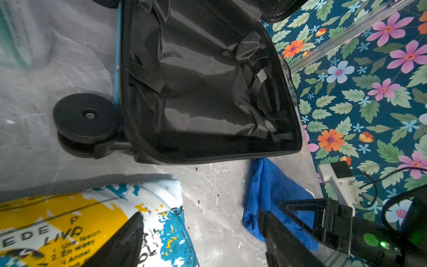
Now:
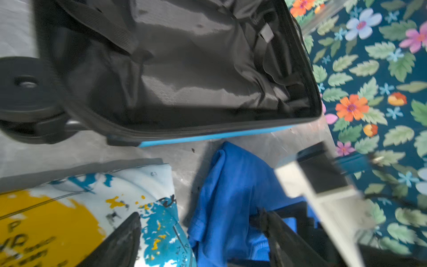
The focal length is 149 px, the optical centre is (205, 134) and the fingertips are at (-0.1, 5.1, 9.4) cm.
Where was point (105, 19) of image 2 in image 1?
[148, 73]
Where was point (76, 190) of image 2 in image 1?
[114, 196]
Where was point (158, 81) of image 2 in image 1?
[176, 112]
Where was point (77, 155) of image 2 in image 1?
[109, 168]
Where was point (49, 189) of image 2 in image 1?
[95, 194]
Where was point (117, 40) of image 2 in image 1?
[153, 85]
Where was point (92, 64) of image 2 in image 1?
[137, 102]
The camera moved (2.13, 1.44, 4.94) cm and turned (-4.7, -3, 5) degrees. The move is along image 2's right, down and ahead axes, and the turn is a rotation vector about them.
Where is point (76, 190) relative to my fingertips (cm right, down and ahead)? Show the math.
Same point in image 1: (114, 196)
Lens distortion: small
With the camera's turn undone = (114, 196) rotated by (4.7, 3, -5) degrees = (132, 187)
Disparity in x = 132 − 76 = 56 px
Pixels from centre = 132 − 205 = -73 px
Depth = (focal length × move right − pixels from centre × move ahead) ÷ disparity = (149 × 2.13 − (-73) × 4.94) ÷ 56 = (317.37 − (-360.62)) ÷ 56 = 677.99 ÷ 56 = 12.1 cm
Right of the camera ≈ -10.5 cm
Down from the camera ≈ 4.3 cm
Offset = (right, down, depth) − fingertips = (-10.5, 4.3, 12.1) − (-0.1, 5.1, 9.4) = (-10.4, -0.8, 2.7) cm
Would the fingertips close on that exact spot? no
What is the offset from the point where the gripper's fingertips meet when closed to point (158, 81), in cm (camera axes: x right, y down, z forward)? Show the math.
Same point in image 1: (176, 112)
Lens distortion: small
With the camera's turn undone = (176, 112) rotated by (4.7, 3, -5) degrees = (181, 102)
Disparity in x = 181 − 158 = 23 px
Pixels from centre = 181 − 205 = -24 px
Depth = (focal length × move right − pixels from centre × move ahead) ÷ disparity = (149 × 2.13 − (-24) × 4.94) ÷ 23 = (317.37 − (-118.56)) ÷ 23 = 435.93 ÷ 23 = 19.0 cm
Right of the camera ≈ -6.0 cm
Down from the camera ≈ -6.4 cm
Offset = (right, down, depth) − fingertips = (-6.0, -6.4, 19.0) − (-0.1, 5.1, 9.4) = (-5.9, -11.5, 9.6) cm
Would the fingertips close on that exact spot? no
